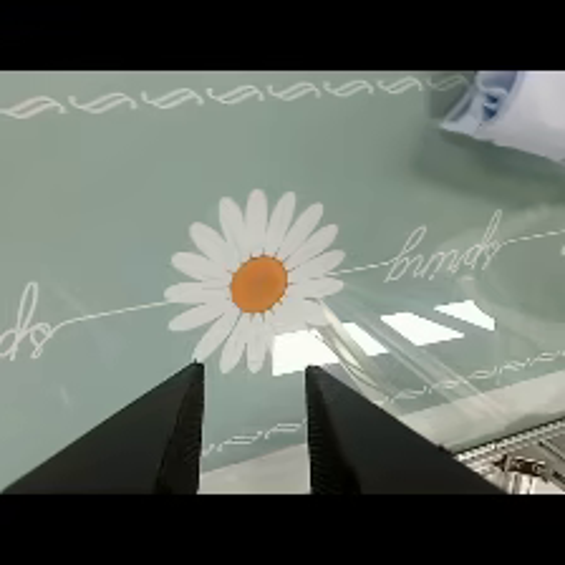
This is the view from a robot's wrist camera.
Measured from the camera, the spot at x=213, y=334 is 0.369m away.
The estimated depth of the spot at x=356, y=203 from the camera is 0.374m.
The straight-line distance between the spot at x=455, y=155 and the spot at x=208, y=213 is 0.169m.
The spot at x=356, y=203 and the spot at x=505, y=250 are 0.139m apart.
Of the spot at x=208, y=213 and the spot at x=455, y=155, the more distant from the viewpoint is the spot at x=455, y=155.
The camera's distance to the spot at x=104, y=142 comes out to 0.303m.
The depth of the spot at x=505, y=250 is 0.442m.
